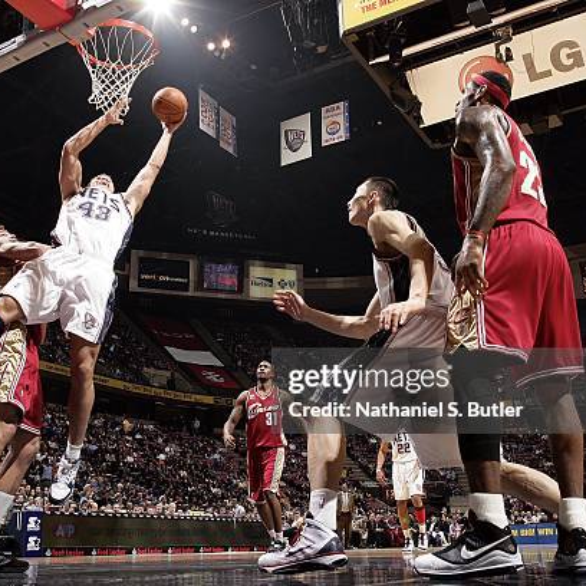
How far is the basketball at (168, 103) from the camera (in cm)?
484.4
